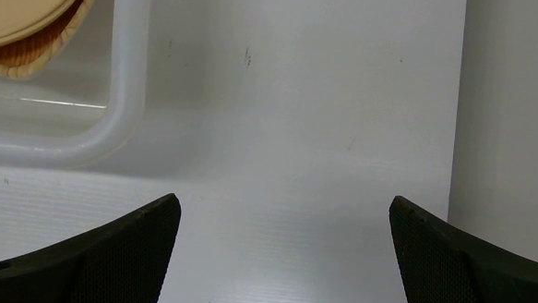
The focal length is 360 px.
Do you know how far the fingertips are from the plastic bin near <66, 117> in mm?
Answer: 256 mm
Where is the tan plate near <19, 59> left-right relative to the gripper fingers, and how far in mm?
Answer: left 197 mm
Tell me whether the jaws would still fall short of the tan plate near <19, 59> once pushed 230 mm along their axis. Return a boolean.
Answer: false
